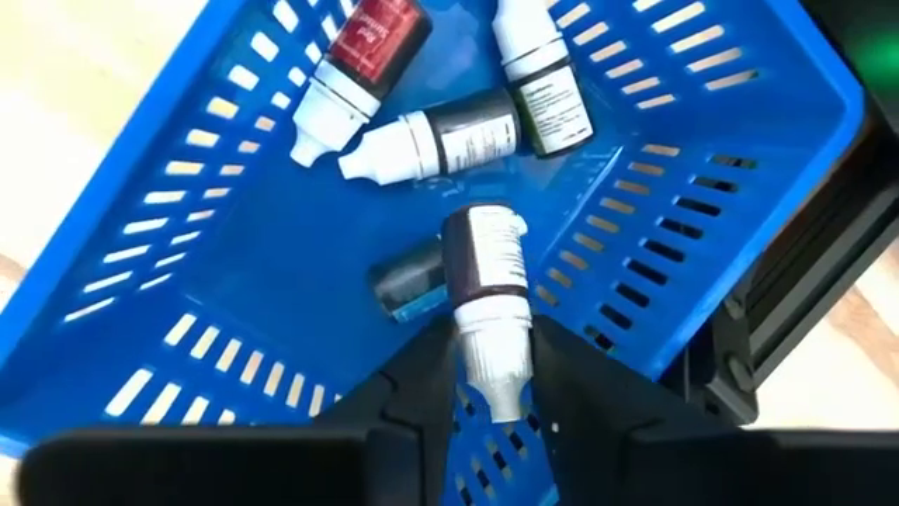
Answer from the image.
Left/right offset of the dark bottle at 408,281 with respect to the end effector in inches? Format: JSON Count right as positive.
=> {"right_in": -0.9}
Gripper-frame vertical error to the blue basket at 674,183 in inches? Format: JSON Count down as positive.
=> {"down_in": -1.2}
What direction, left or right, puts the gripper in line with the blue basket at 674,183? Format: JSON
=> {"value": "right"}
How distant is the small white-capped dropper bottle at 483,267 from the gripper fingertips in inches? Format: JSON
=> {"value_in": 0.8}
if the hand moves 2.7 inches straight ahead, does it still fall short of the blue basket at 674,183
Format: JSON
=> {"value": false}
